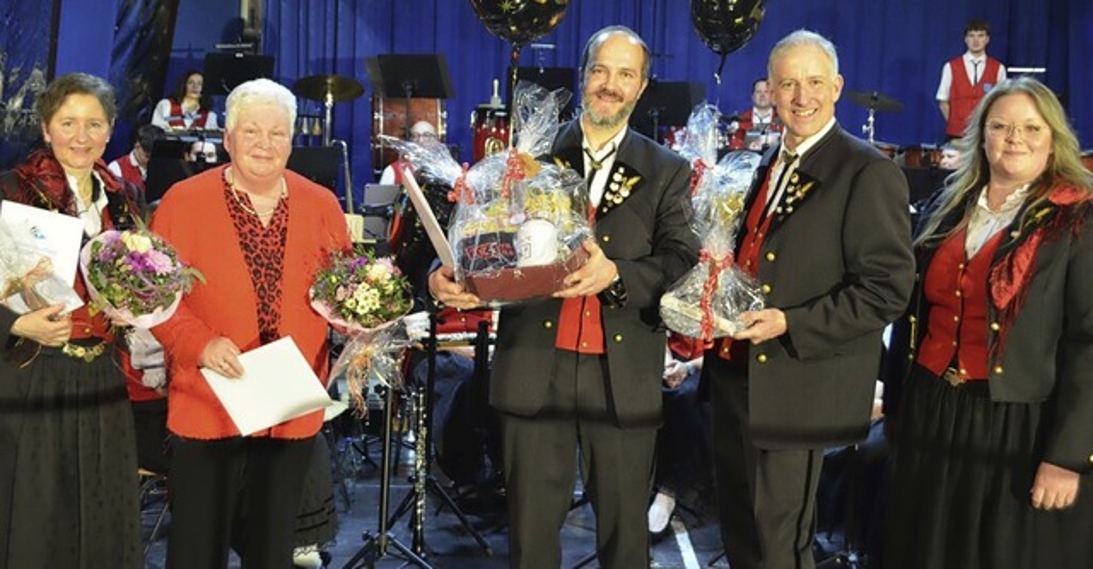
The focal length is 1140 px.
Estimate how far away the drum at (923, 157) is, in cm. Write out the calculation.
Endpoints: (901, 156), (941, 153)
Real size ≈ 41.0 cm
Apparent size = √((941 - 901)² + (156 - 153)²) = 40 px
Depth = focal length × real size / apparent size = 1140 × 41.0 / 40 = 1168.5 cm
